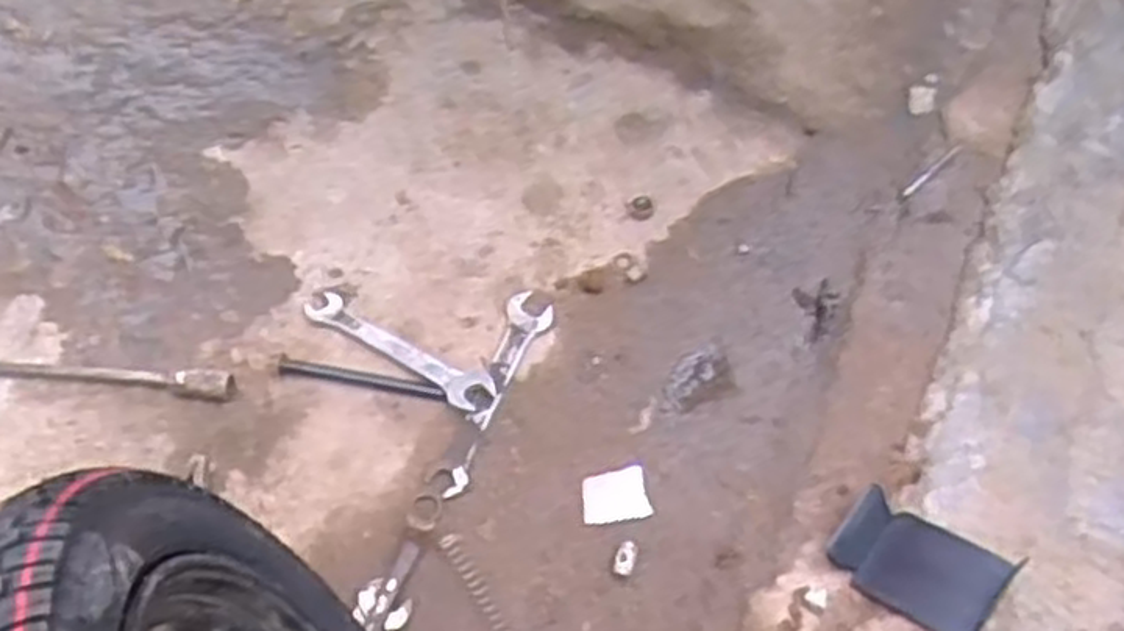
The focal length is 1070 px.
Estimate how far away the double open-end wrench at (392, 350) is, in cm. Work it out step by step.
Opposite edges: (305, 303), (491, 400)
True span across the view ~ 14.8 cm
Apparent span = sqrt((491 - 305)**2 + (400 - 303)**2) = 210 px
Depth = focal length * true span / apparent span = 1070 * 14.8 / 210 = 75.4 cm
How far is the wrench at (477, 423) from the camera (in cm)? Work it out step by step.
Opposite edges: (549, 304), (445, 501)
True span across the view ~ 15.4 cm
Apparent span = sqrt((549 - 445)**2 + (501 - 304)**2) = 223 px
Depth = focal length * true span / apparent span = 1070 * 15.4 / 223 = 73.9 cm
